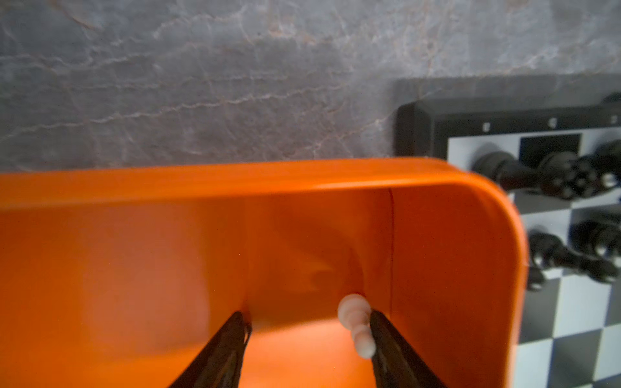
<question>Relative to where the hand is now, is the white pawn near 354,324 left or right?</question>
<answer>Right.</answer>
